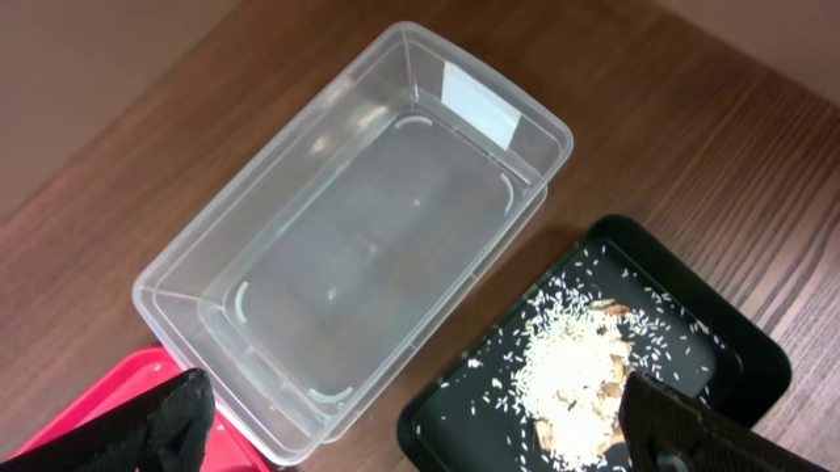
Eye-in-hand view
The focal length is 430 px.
Is the red tray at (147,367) on the gripper's right or left side?

Left

find the forward offset of the red tray from the fingertips along the approach axis
Report lengths in inches.

Around 9.4 inches

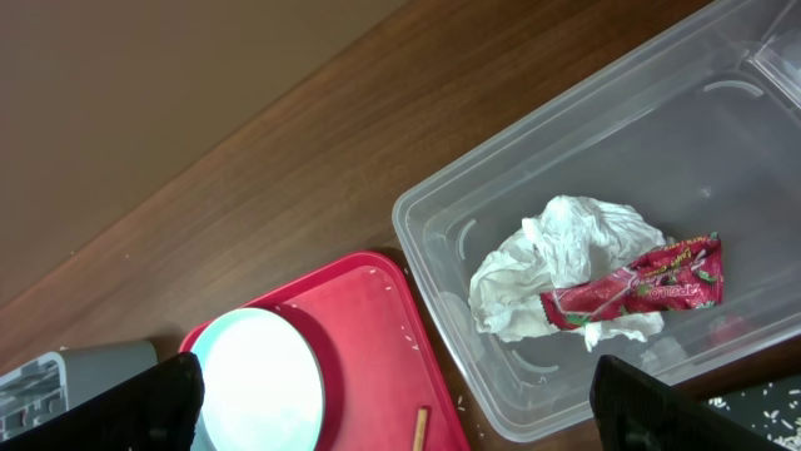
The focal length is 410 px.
Is the white tissue on the gripper's right or left side?

Right

find the forward offset of the red tray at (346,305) from the fingertips along the approach axis
Report lengths in inches.

Around 10.7 inches

